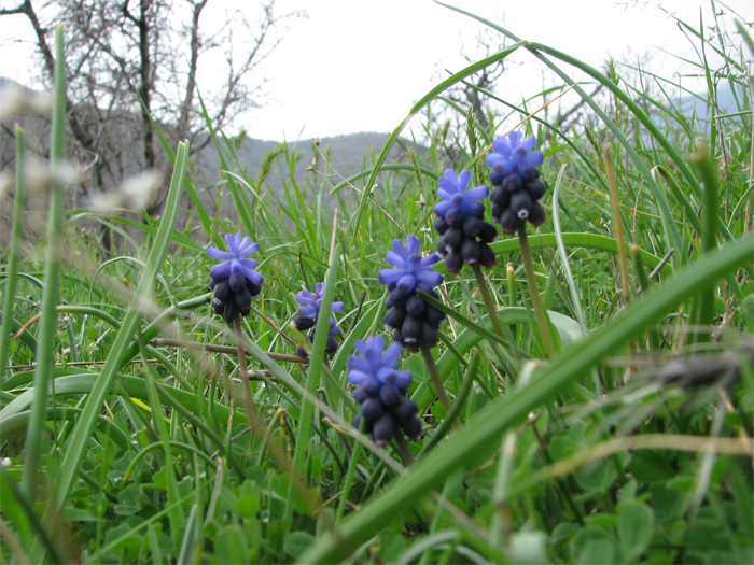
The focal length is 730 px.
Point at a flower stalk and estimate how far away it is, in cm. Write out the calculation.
Pixel: (535, 294)
Edge pixels: (519, 226), (550, 356)
Span in the image = √((550 - 519)² + (356 - 226)²) = 134 px
True span ≈ 3.3 cm
Distance from the camera = focal length × true span / span in the image = 730 × 3.3 / 134 = 18.0 cm
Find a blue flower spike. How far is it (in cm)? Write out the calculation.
Pixel: (405, 296)
Edge pixels: (406, 236), (416, 350)
Span in the image = √((416 - 406)² + (350 - 236)²) = 114 px
True span ≈ 2.8 cm
Distance from the camera = focal length × true span / span in the image = 730 × 2.8 / 114 = 17.9 cm
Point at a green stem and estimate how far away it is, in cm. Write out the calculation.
Pixel: (51, 285)
Edge pixels: (31, 498), (60, 27)
Span in the image = √((60 - 31)² + (498 - 27)²) = 472 px
True span ≈ 9.4 cm
Distance from the camera = focal length × true span / span in the image = 730 × 9.4 / 472 = 14.5 cm
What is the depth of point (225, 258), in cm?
21.0
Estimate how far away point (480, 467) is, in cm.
15.9
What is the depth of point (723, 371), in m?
0.12
